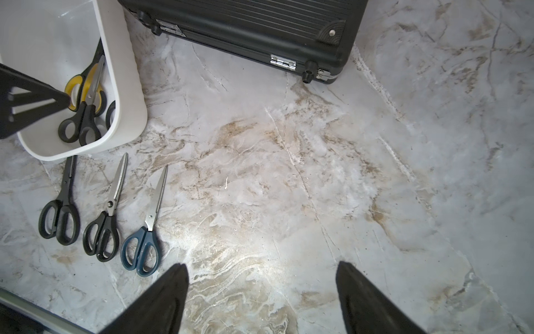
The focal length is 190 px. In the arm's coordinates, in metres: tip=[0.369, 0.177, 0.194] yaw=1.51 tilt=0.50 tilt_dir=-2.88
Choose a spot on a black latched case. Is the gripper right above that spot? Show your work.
Black latched case: pixel (297, 36)
Going straight down, the gripper lands at: (284, 204)
Offset right in the picture ≈ 0.016 m
Offset up in the picture ≈ 0.181 m
Picture right, in the arm's axes = (cos(yaw), sin(yaw)) = (cos(1.51), sin(1.51)) = (0.061, 0.998)
Picture up, in the arm's axes = (-sin(yaw), cos(yaw)) = (-0.998, 0.061)
Move = offset right * picture right + offset up * picture up = 0.016 * (0.061, 0.998) + 0.181 * (-0.998, 0.061) = (-0.180, 0.027) m
New position = tip + move = (0.369, 0.177) + (-0.180, 0.027) = (0.189, 0.204) m
Distance to move = sqrt((-0.180)^2 + 0.027^2) = 0.182 m
Lined up (within 0.02 m)? 0.182 >= 0.02, so no
